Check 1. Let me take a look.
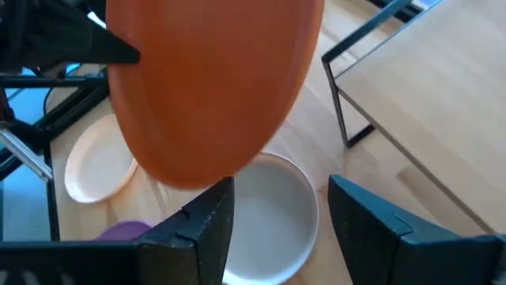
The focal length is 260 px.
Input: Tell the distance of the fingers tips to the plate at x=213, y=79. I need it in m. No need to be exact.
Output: 0.10 m
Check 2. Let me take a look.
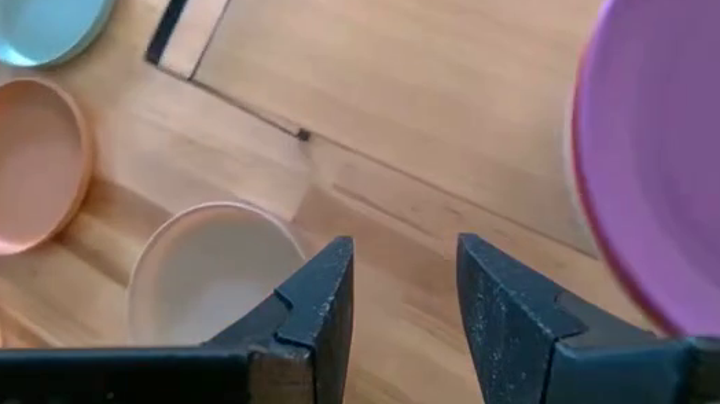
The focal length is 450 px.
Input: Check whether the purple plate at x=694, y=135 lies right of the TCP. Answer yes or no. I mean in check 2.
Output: Yes
